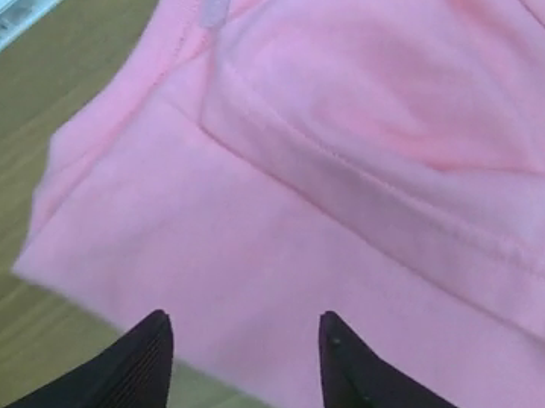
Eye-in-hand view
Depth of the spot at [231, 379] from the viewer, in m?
around 0.215 m
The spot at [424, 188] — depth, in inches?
around 7.9 in
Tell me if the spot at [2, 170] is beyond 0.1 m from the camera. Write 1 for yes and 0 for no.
1
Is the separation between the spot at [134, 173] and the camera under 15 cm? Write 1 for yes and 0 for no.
0
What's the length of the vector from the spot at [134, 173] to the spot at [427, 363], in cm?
around 12.4 cm
